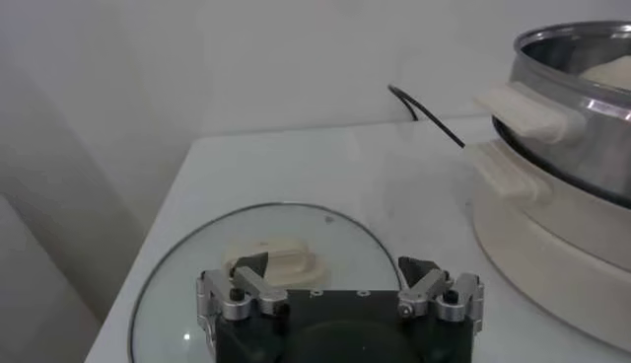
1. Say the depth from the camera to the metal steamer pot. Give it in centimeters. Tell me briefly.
It's 23.1 cm away.
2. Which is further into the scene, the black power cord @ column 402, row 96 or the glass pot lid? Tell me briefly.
The black power cord.
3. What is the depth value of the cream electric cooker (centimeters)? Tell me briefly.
Its depth is about 27.3 cm.
